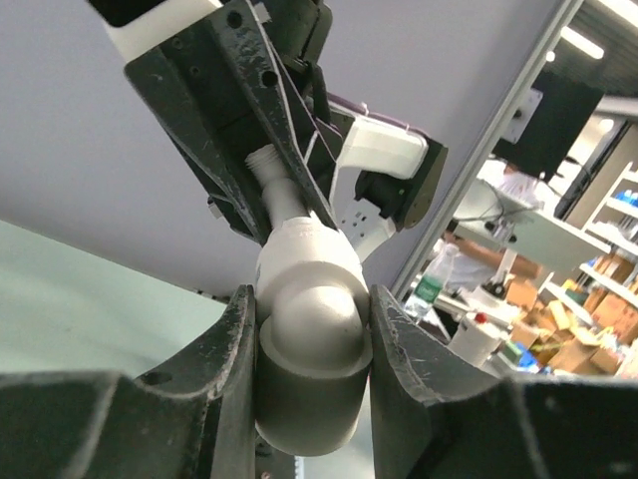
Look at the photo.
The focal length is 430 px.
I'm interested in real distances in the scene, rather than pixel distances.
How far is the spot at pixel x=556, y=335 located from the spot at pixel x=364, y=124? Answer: 3977 millimeters
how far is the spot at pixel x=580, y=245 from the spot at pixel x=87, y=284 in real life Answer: 1039 millimeters
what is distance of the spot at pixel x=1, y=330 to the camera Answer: 542 millimeters
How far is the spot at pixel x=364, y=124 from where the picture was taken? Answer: 408 millimeters
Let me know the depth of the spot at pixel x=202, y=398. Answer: 61 millimeters
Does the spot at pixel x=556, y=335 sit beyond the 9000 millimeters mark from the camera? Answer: nope
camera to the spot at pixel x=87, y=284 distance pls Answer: 696 millimeters
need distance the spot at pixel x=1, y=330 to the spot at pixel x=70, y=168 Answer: 362 millimeters
